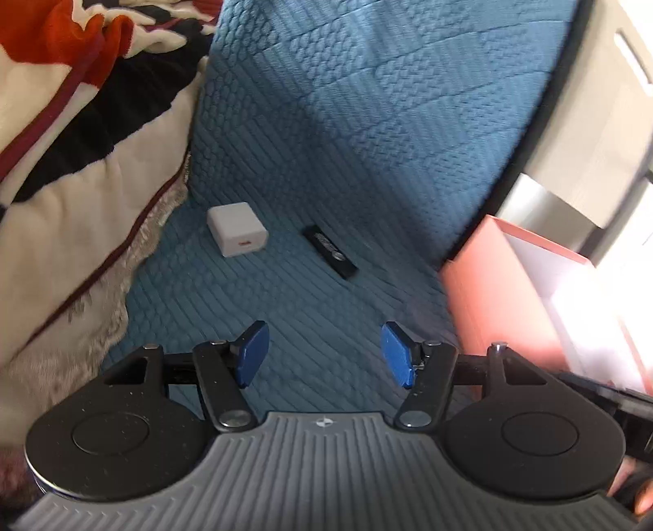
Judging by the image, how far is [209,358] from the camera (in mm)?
87

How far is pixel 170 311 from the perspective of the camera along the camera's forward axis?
223 millimetres

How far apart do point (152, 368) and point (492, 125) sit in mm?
344

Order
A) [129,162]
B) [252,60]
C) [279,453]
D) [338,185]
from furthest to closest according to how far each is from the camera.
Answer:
[338,185] → [252,60] → [129,162] → [279,453]

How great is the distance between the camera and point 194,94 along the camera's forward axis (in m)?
0.252

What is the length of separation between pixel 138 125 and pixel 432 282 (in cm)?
33.9

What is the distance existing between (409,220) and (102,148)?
0.308 m

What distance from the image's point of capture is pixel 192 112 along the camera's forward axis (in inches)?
10.32

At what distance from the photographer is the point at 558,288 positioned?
1.364 ft

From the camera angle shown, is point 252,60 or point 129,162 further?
point 252,60

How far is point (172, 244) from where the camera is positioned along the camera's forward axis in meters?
0.266

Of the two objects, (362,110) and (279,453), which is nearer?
(279,453)

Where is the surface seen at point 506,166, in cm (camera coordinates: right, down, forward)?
(20.9, -10.7, 29.5)

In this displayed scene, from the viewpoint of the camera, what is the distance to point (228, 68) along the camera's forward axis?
24.5 centimetres

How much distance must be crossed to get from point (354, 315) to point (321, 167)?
0.523 ft

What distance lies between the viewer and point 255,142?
0.295 m

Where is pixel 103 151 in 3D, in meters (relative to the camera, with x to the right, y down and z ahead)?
(-0.140, -0.068, 0.147)
